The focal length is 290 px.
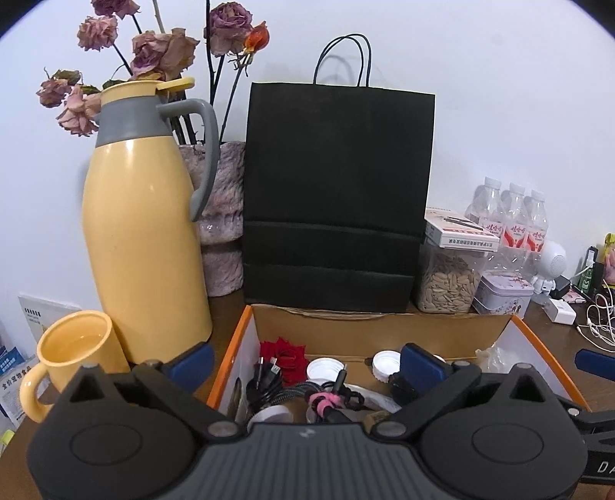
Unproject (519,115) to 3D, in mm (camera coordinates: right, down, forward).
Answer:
(422, -324, 382)

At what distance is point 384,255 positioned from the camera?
405mm

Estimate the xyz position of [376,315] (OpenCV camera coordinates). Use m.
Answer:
(0.074, 0.041, 0.302)

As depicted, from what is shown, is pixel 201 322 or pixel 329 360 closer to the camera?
pixel 329 360

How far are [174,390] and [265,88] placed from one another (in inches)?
15.32

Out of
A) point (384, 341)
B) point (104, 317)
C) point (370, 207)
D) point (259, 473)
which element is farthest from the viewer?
point (370, 207)

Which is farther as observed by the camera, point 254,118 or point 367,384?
point 254,118

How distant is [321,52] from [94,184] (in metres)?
0.41

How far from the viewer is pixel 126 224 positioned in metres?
0.23

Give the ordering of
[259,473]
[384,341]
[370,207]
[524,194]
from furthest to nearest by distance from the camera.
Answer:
[524,194], [370,207], [384,341], [259,473]

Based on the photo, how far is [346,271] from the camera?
16.57 inches

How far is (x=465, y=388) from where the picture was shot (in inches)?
2.95

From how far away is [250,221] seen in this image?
402 millimetres

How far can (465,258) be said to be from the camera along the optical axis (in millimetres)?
388

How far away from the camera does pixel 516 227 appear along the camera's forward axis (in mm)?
430

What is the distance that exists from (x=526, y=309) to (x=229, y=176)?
21.80 inches

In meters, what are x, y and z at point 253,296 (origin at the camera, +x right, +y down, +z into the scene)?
(-0.085, 0.030, 0.446)

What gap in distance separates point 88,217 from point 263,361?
0.24 meters

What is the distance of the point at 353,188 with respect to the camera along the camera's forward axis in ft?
1.23

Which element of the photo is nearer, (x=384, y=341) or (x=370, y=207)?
(x=384, y=341)

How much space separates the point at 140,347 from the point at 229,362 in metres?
0.14

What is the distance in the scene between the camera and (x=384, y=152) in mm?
346

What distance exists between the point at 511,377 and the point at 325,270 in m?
0.35
